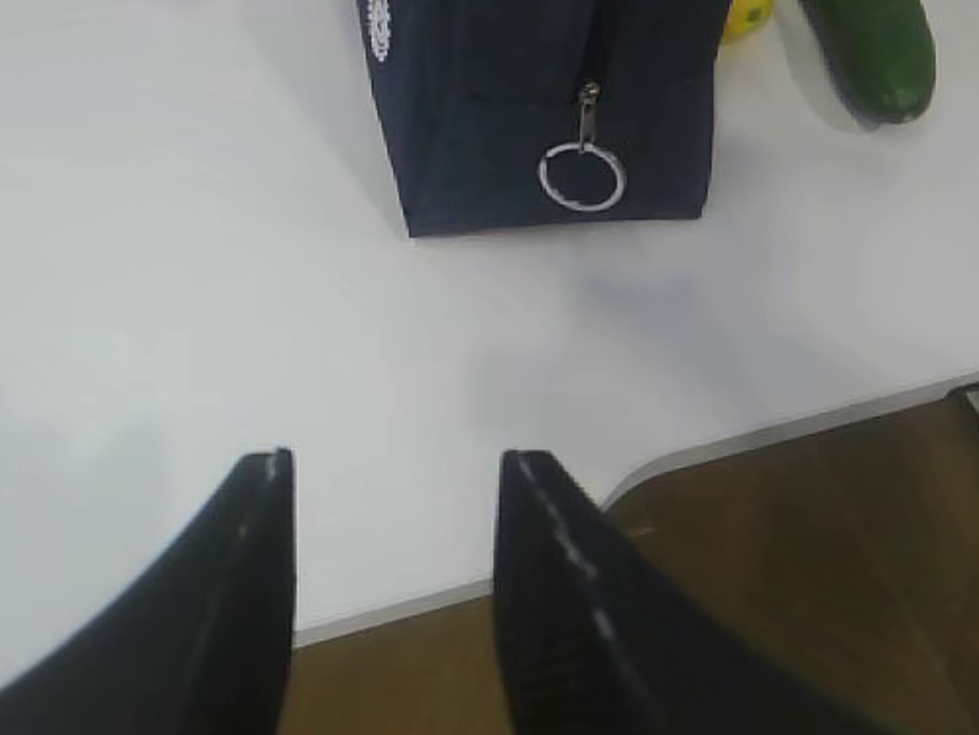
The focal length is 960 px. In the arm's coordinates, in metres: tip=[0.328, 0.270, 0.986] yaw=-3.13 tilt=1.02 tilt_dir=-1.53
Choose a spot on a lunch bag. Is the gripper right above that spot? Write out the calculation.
Lunch bag: at (535, 4)
Going straight down, the gripper lands: below the image
Error right in the image ≈ 0.042 m
Error up in the image ≈ 0.202 m
Image right, in the arm's axes = (cos(yaw), sin(yaw)) = (cos(-3.13), sin(-3.13)) = (-1.000, -0.012)
Image up, in the arm's axes = (-sin(yaw), cos(yaw)) = (0.012, -1.000)
Move = error right * image right + error up * image up = 0.042 * (-1.000, -0.012) + 0.202 * (0.012, -1.000) = (-0.040, -0.203) m
Goal = tip + move = (0.328, 0.270) + (-0.040, -0.203) = (0.288, 0.067) m
Length of the move = sqrt((-0.040)^2 + (-0.203)^2) = 0.207 m
Lined up (within 0.02 m)? 0.207 >= 0.02, so no
